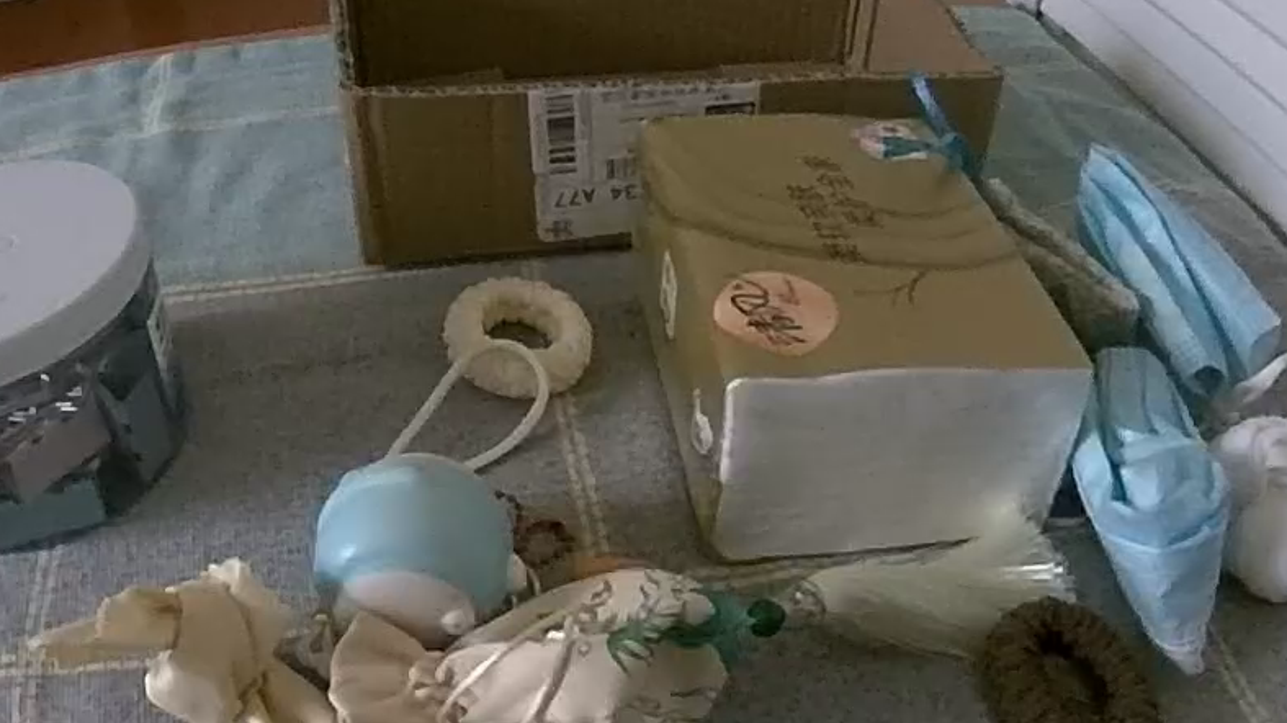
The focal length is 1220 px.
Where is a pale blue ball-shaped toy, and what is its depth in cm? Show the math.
Pixel: (409, 537)
Edges: (314, 550), (512, 550)
Size in the image = 512 − 314 = 198 px
Actual size ≈ 4.4 cm
Distance from the camera = focal length × actual size ÷ size in the image = 1220 × 4.4 ÷ 198 = 27.1 cm
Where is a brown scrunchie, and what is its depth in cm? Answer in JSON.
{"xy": [1071, 699], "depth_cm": 24.8}
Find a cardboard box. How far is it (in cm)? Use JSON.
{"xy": [453, 49], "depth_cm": 48.0}
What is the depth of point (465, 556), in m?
0.261
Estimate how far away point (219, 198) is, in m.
0.444
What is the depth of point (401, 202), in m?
0.384
